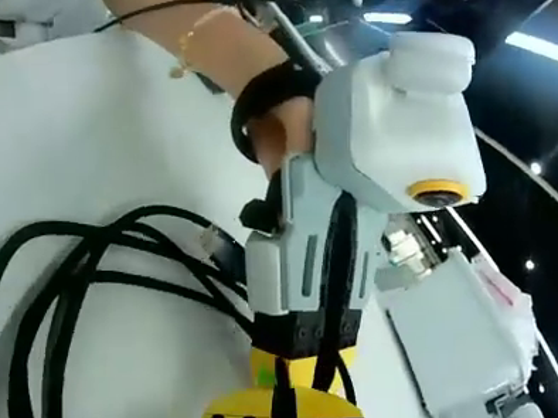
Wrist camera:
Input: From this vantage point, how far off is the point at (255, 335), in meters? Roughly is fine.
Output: 0.13
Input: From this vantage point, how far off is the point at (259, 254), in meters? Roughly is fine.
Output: 0.13
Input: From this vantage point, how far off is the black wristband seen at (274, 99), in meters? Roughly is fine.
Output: 0.15
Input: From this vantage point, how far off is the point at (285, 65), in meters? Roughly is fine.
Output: 0.15
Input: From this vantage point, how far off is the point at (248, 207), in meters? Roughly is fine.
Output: 0.18
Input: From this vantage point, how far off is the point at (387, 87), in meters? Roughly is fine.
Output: 0.11
